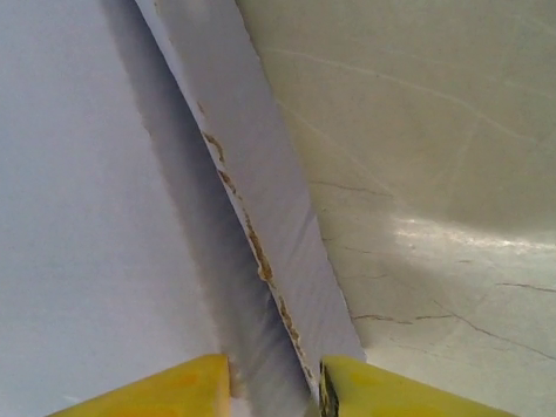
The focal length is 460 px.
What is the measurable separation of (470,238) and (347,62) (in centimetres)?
4.8

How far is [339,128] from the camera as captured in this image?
4.16 inches

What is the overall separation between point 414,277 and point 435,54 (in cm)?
5.5

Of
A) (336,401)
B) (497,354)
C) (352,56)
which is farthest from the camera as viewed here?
(497,354)

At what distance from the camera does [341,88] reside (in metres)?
0.101

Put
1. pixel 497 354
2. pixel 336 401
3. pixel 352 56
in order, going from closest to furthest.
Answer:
pixel 336 401, pixel 352 56, pixel 497 354

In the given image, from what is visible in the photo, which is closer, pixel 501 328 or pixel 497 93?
pixel 497 93

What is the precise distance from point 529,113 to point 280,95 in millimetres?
52

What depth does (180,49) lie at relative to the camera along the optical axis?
3.22 inches

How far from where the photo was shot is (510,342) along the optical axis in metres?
0.114

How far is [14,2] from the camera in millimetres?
87

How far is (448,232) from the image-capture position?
107 millimetres

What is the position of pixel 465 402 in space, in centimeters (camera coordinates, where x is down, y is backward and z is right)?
(3.0, -7.1, 2.9)

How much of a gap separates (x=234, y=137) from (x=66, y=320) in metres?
0.075

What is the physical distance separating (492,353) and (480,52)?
0.076 metres

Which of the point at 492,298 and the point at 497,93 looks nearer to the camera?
the point at 497,93

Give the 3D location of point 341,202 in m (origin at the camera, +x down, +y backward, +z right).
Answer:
(-0.002, -0.116, 0.016)

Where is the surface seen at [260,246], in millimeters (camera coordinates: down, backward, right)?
(8, -95, -4)

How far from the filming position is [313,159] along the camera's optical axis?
0.370 ft

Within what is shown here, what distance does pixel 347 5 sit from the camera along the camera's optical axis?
0.301 feet

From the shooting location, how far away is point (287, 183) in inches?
4.24

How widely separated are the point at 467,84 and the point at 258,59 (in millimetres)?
44

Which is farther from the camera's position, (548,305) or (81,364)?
(81,364)
